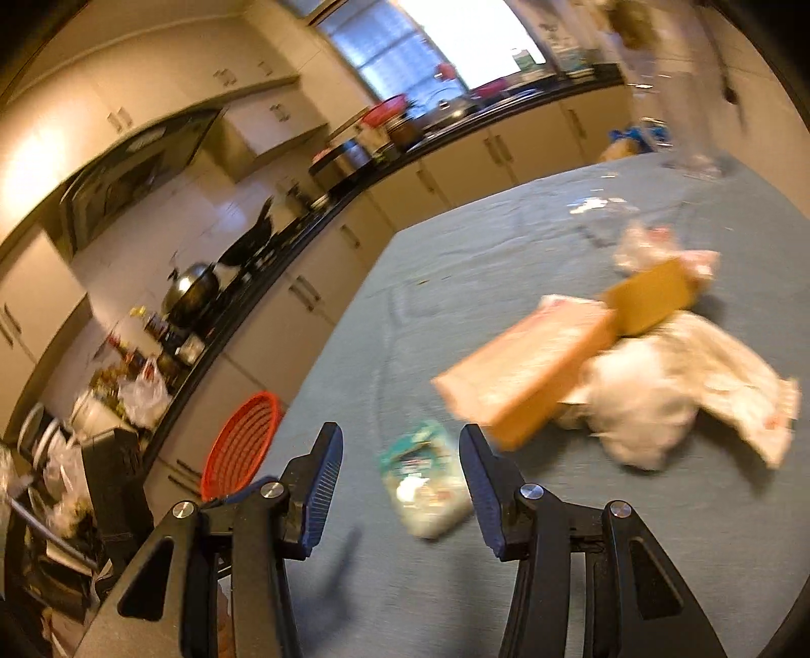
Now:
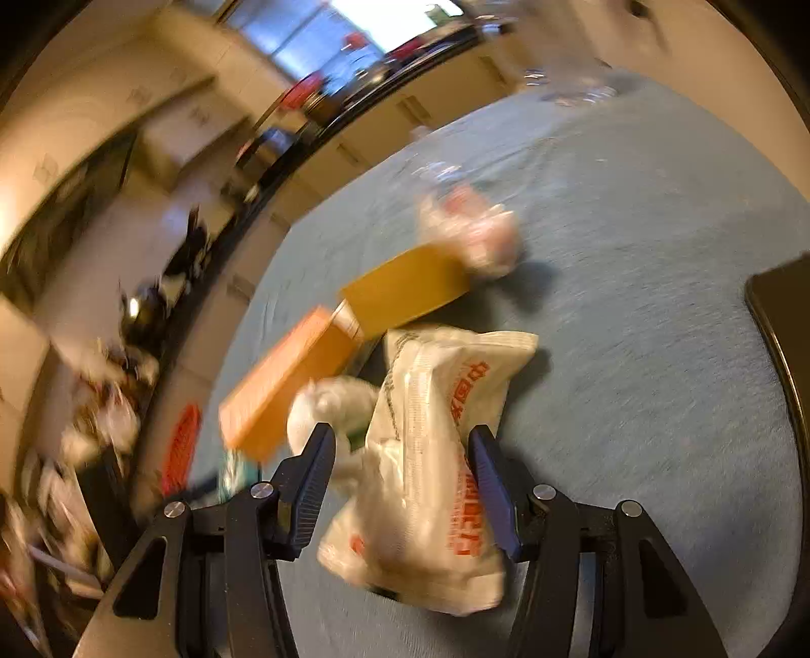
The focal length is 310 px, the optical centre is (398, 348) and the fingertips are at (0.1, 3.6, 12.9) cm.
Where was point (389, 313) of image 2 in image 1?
[647, 314]
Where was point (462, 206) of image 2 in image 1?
[664, 237]
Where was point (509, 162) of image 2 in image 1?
[661, 215]
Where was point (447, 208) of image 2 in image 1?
[649, 236]
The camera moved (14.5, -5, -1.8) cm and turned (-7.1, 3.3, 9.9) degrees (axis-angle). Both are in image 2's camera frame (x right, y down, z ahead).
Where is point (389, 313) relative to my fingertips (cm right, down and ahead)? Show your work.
In image 1: (647, 314)
Lens distortion: too large to triangulate
Depth ~ 15.6 cm
Right of the camera = (x - centre x) * depth / focal length = (389 - 398) * 15.6 / 310 = -0.5 cm
Down from the camera = (y - centre y) * depth / focal length = (313 - 348) * 15.6 / 310 = -1.8 cm
From the fingertips = (right, down, depth) - fingertips = (-0.5, -1.8, 15.6) - (0.1, 3.6, 12.9) = (-0.6, -5.4, 2.7) cm
Is that point where the fingertips would close? no
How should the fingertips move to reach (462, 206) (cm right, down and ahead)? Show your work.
In image 1: (664, 237)
Lens distortion: too large to triangulate
Depth ~ 16.6 cm
Right of the camera ~ 3.8 cm
Down from the camera ~ -8.4 cm
From the fingertips = (right, down, depth) - fingertips = (3.8, -8.4, 16.6) - (0.1, 3.6, 12.9) = (3.7, -12.0, 3.7) cm
Is that point where the fingertips would close? no
